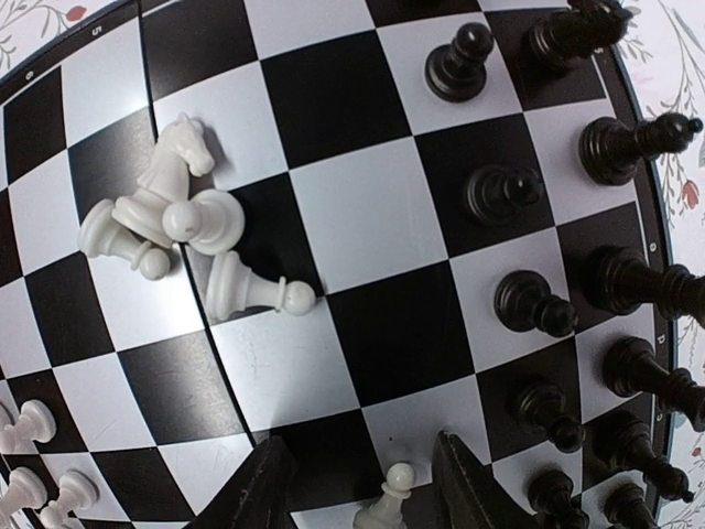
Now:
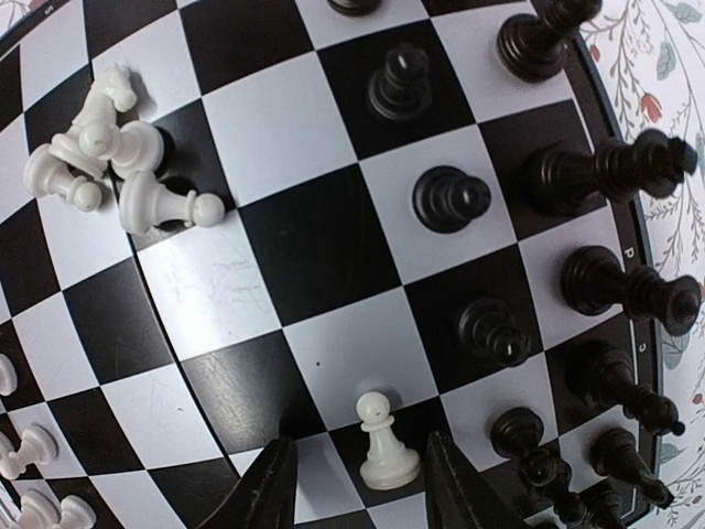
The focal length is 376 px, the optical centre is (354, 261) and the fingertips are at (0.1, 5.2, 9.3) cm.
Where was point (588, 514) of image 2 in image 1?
out of view
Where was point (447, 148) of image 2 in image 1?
[528, 250]
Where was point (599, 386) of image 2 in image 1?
[624, 455]
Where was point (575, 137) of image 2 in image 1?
[633, 239]
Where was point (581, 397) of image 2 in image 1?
[605, 460]
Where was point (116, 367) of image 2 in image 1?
[177, 431]
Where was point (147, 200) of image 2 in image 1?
[237, 287]
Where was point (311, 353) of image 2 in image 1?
[385, 429]
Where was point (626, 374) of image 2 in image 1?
[647, 445]
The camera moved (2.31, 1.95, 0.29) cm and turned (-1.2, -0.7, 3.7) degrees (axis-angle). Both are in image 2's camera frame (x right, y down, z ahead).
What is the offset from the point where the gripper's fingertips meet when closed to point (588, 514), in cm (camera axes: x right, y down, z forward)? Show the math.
Same point in image 1: out of view, so can't triangulate
Depth by eye: about 9.7 cm
Right of the camera: about 8.6 cm
Down from the camera: about 9.2 cm
Offset = (right, down, depth) - fingertips = (8.6, 9.2, 9.7) - (0.1, 5.2, 9.3) = (8.5, 4.0, 0.4) cm
Would closing now pinch that exact spot? no
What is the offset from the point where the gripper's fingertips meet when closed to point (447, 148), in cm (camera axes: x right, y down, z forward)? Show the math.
Same point in image 1: (528, 250)
Lens distortion: too large to triangulate
Depth by eye: about 8.6 cm
Right of the camera: about 2.3 cm
Down from the camera: about -2.7 cm
Offset = (right, down, depth) - fingertips = (2.3, -2.7, 8.6) - (0.1, 5.2, 9.3) = (2.2, -7.9, -0.7) cm
Would closing now pinch that exact spot? no
